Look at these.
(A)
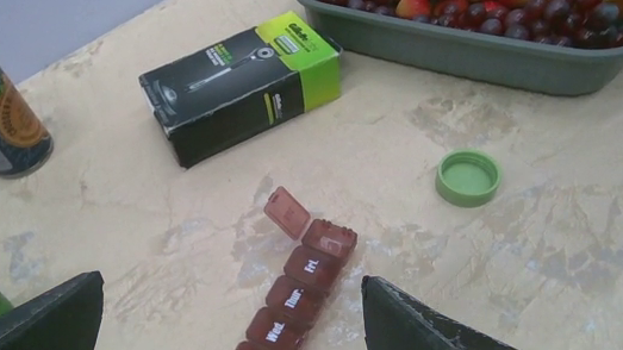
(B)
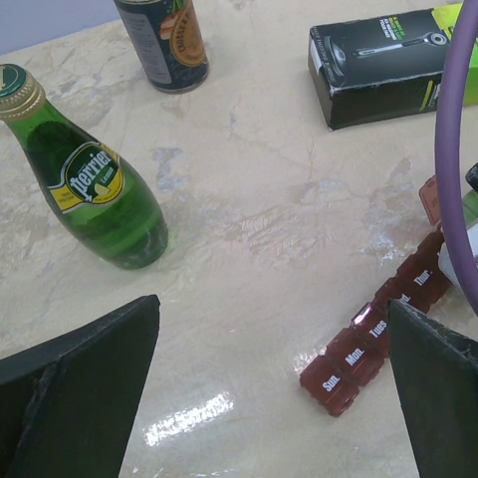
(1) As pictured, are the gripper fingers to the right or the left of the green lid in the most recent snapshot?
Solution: right
